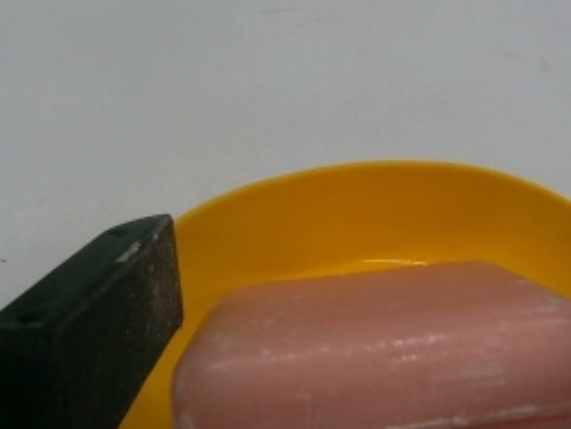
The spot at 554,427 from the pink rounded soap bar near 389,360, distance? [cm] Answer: about 3.1 centimeters
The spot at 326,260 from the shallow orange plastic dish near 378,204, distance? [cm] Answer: about 2.3 centimeters
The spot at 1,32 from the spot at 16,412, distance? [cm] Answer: about 23.9 centimeters
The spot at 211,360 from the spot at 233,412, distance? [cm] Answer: about 0.9 centimeters
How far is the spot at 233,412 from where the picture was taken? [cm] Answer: about 8.0 centimeters
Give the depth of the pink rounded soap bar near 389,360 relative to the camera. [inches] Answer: about 3.2 inches
